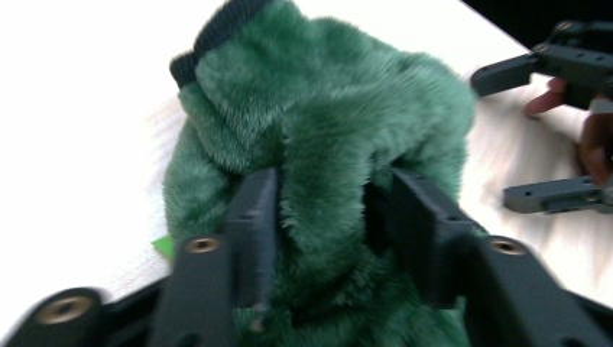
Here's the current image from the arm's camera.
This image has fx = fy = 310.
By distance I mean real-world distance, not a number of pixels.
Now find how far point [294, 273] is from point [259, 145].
1.7 in.
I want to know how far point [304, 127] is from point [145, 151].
3.5 in.
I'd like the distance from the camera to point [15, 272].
4.4 in.
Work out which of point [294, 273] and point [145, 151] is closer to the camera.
Point [294, 273].
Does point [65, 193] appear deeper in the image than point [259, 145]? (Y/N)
Y.
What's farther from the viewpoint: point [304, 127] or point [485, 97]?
Point [485, 97].
